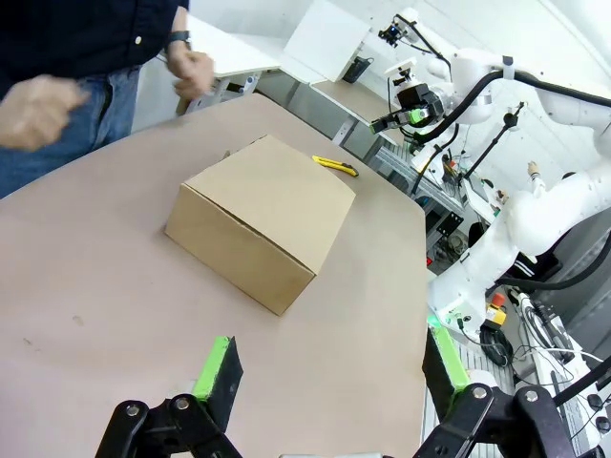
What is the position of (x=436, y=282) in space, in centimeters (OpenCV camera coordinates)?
(35.1, 13.0, 87.7)

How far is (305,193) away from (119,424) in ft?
1.374

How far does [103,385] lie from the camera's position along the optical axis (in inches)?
9.78

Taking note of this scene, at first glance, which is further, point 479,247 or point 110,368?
point 479,247

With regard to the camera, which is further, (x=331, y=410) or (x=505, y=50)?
(x=505, y=50)

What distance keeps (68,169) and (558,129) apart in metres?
3.668

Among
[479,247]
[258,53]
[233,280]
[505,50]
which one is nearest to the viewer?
[233,280]

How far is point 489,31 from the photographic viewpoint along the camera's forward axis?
2.373 meters

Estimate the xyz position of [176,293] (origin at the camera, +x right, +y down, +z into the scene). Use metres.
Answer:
(-0.143, 0.065, 0.361)

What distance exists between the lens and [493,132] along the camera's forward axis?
2.624 meters

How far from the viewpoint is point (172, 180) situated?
1.596ft

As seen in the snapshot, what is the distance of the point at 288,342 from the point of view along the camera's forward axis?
0.398 metres

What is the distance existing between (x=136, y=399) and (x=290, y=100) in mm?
2830

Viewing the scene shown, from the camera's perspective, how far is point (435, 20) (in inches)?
97.44

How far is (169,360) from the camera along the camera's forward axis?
303 millimetres

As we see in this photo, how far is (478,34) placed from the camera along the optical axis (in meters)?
2.420

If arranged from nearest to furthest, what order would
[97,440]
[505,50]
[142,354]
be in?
[97,440], [142,354], [505,50]

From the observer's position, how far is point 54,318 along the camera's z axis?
0.260 meters

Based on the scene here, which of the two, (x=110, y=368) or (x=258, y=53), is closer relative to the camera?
(x=110, y=368)

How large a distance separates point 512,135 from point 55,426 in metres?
3.542

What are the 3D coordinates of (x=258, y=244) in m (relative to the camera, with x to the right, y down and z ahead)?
(-0.051, 0.011, 0.373)

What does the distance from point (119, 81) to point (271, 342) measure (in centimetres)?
47.5

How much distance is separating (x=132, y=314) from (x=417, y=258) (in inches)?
23.10
